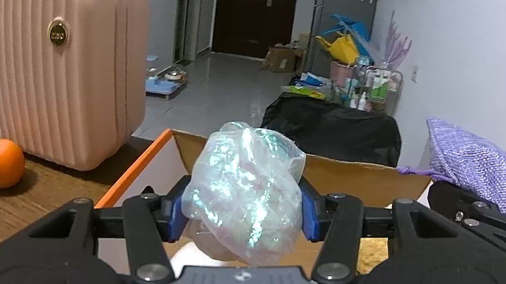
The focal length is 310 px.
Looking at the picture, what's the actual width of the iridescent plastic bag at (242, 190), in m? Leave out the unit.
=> 0.04
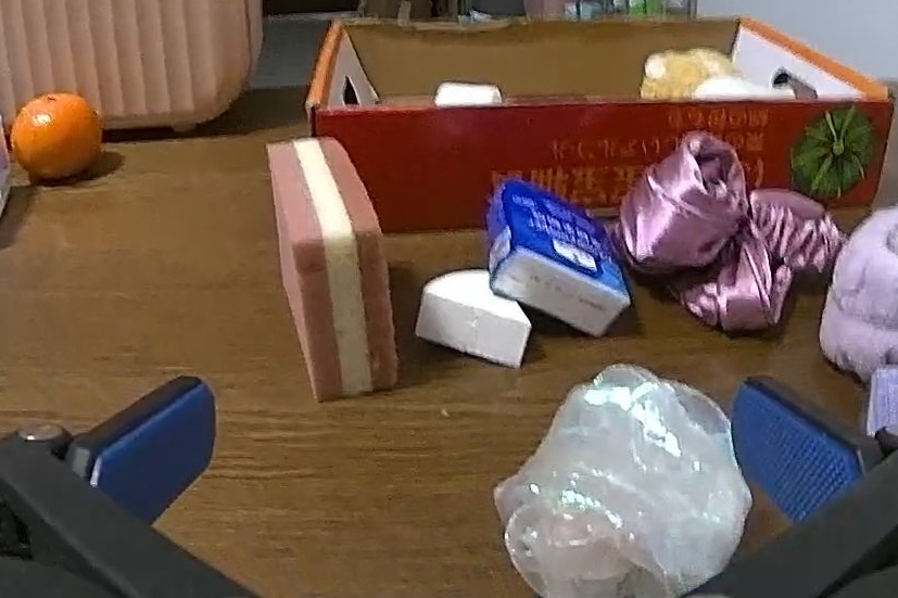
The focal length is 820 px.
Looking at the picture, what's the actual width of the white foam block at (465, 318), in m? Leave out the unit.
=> 0.04
